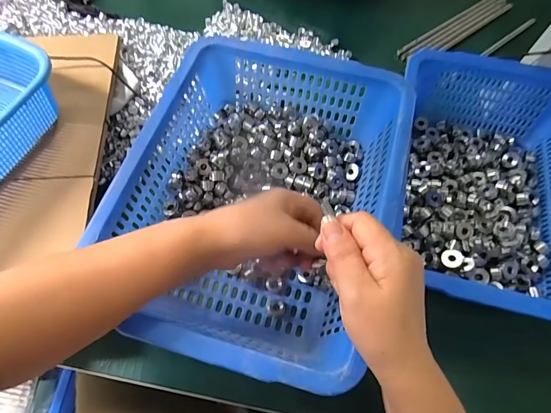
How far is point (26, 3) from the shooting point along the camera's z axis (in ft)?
1.96

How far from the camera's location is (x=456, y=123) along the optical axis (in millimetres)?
516

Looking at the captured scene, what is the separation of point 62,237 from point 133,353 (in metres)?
0.15

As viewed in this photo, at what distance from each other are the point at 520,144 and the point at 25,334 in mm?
611

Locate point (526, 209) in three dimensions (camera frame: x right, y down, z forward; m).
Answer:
(0.301, 0.004, 0.448)

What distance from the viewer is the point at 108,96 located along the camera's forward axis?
0.47 metres

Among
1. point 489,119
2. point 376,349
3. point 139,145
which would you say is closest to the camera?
point 376,349

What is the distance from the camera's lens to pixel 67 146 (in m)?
0.42

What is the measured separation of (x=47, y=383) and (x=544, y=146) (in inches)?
37.01

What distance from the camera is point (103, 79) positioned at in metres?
0.49

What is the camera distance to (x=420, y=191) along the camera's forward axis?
1.437 feet

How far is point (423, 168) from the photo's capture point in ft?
1.52

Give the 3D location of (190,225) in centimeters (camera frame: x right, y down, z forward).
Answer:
(-6.7, 1.5, 28.1)

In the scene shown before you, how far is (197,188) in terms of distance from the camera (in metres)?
0.42

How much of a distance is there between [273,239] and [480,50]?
557 millimetres

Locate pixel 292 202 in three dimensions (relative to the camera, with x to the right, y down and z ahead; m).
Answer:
(0.015, -0.003, 0.329)

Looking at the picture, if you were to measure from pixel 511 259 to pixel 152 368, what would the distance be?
0.41m

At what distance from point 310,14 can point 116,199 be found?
0.56 metres

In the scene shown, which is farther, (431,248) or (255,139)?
(255,139)

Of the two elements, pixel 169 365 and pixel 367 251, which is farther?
pixel 169 365

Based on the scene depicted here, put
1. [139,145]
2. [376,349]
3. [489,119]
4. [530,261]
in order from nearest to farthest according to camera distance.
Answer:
[376,349] → [139,145] → [530,261] → [489,119]

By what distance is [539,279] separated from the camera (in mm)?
429
